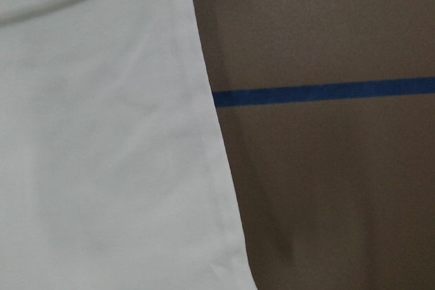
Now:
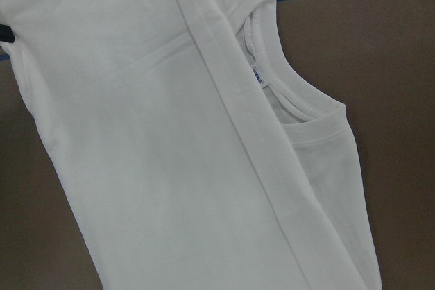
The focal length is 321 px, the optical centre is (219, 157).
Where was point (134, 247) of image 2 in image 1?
out of view
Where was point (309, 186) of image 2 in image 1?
out of view
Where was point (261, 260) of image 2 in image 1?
out of view
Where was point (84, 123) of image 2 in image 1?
out of view
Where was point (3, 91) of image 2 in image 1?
out of view
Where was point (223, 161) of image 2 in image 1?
out of view
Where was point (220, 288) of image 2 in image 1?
out of view
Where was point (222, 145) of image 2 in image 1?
out of view
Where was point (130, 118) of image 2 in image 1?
out of view
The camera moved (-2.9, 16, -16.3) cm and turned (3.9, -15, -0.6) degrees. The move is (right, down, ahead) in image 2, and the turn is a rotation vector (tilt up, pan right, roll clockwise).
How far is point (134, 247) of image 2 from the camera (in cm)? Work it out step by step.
Match in image 1: out of view, so can't triangulate
Estimated depth: about 37.5 cm
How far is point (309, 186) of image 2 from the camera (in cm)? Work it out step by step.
Match in image 1: out of view, so can't triangulate
Estimated depth: about 33.1 cm
